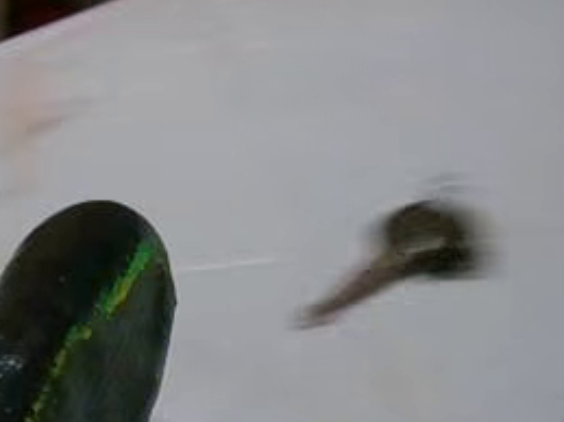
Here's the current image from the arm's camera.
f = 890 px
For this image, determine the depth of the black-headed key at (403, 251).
31.5 centimeters

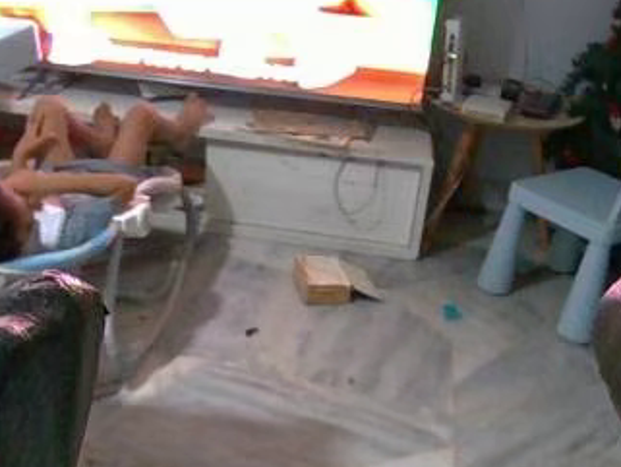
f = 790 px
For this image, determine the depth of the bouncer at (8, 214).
123.9 centimeters

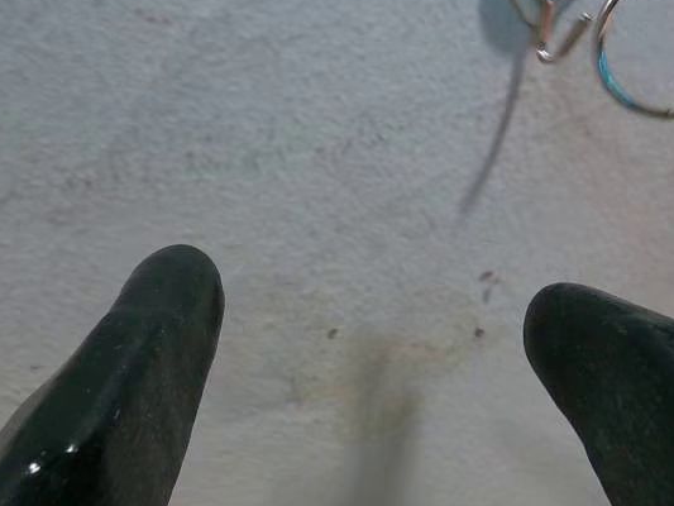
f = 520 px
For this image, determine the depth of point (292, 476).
20.8 centimeters

